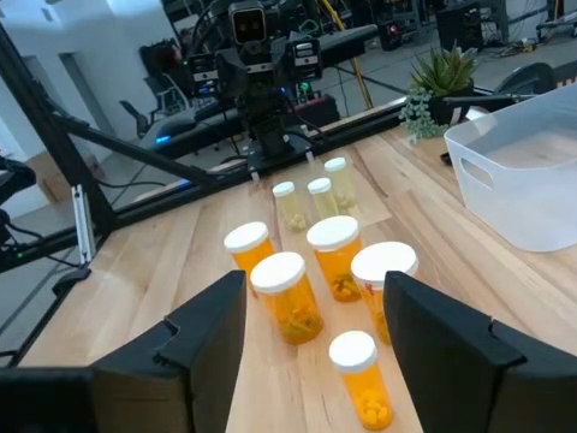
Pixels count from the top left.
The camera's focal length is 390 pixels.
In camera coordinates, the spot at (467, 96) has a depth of 593 millimeters.
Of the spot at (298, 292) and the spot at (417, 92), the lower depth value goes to the spot at (298, 292).
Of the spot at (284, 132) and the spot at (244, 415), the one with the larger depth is the spot at (284, 132).
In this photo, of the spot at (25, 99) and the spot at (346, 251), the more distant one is the spot at (25, 99).
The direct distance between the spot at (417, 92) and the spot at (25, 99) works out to 643 millimeters.
